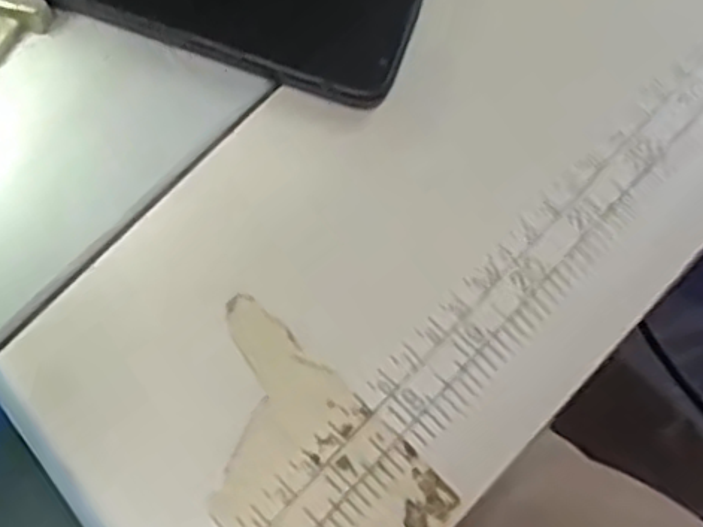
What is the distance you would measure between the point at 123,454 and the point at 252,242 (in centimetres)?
7.1

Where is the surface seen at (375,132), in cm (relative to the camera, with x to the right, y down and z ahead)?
(0.7, -4.0, 27.3)

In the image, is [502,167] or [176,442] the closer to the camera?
[176,442]

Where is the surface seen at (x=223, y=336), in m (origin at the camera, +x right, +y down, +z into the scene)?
(-0.037, 0.021, 0.257)

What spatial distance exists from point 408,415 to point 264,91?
10.4 cm

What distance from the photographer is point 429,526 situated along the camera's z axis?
25.2 centimetres

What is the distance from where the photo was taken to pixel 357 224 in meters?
0.27

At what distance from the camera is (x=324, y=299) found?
0.866 feet

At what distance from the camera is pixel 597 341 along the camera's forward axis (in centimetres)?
26.9

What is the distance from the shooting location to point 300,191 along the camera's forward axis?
0.27 metres

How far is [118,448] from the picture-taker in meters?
0.24

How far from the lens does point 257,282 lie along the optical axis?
0.858 ft

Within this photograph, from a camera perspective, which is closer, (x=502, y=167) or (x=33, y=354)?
(x=33, y=354)

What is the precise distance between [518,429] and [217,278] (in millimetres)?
93

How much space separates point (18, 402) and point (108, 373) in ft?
0.09

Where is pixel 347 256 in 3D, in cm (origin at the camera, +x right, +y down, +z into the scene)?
(-0.2, -0.2, 26.7)

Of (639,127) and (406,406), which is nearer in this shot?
(406,406)

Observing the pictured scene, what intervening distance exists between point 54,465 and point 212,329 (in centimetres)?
5.7

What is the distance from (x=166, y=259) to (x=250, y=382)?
44mm

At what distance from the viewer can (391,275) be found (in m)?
0.27

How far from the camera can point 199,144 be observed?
0.882ft
